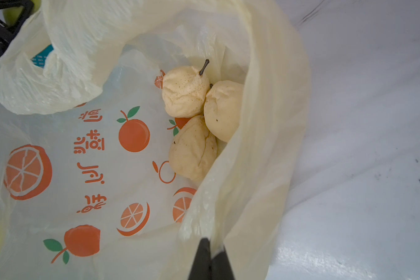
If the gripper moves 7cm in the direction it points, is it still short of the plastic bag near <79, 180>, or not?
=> Yep
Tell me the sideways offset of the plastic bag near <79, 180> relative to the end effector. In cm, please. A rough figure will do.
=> 15cm left to line up with the plastic bag near <79, 180>.
